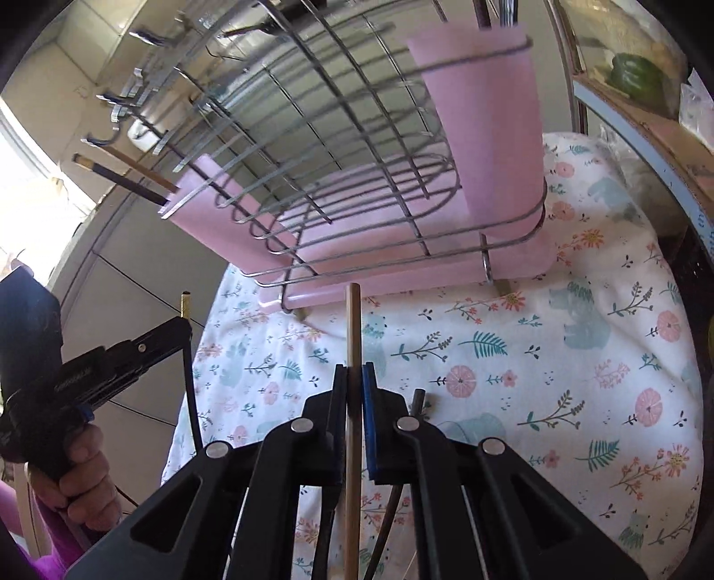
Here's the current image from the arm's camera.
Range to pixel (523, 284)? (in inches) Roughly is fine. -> About 7 in from the camera.
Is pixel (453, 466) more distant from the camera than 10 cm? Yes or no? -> no
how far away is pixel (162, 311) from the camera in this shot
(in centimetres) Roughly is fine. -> Around 74 cm.
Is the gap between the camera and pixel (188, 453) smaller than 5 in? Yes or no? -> no
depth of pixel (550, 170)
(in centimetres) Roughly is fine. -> The depth is 19 cm.
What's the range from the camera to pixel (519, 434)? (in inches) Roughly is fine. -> 5 in.
